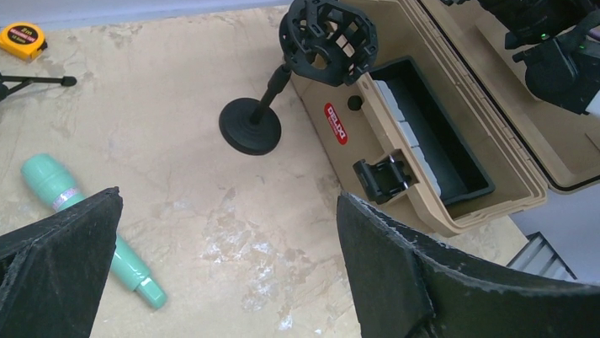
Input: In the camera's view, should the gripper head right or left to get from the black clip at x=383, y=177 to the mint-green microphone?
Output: left
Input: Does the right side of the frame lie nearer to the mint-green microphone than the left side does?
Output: no
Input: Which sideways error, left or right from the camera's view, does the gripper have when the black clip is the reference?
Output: left
